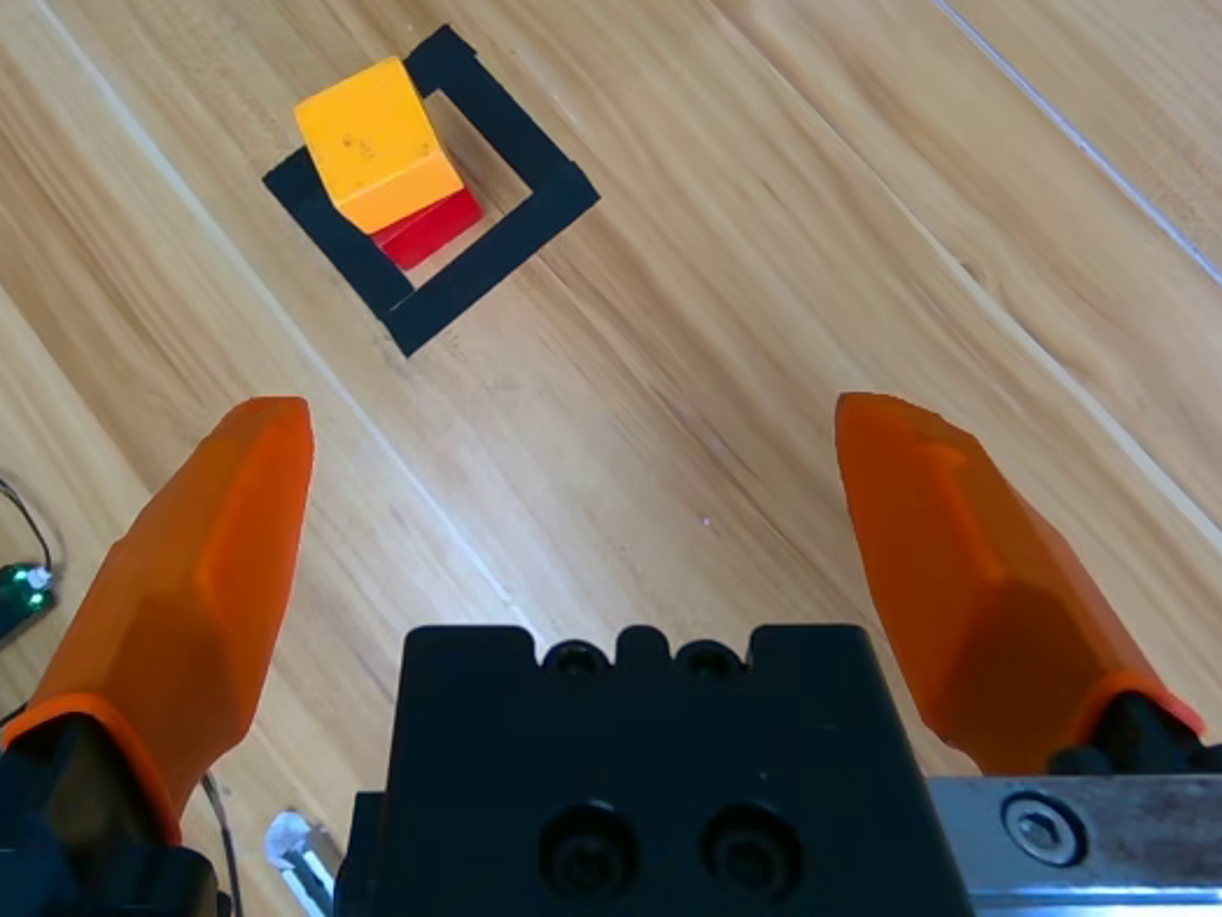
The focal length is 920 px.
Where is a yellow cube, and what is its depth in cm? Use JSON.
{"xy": [385, 169], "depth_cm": 30.0}
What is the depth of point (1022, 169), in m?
0.354
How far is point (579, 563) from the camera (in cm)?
35.6
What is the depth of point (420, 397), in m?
0.371
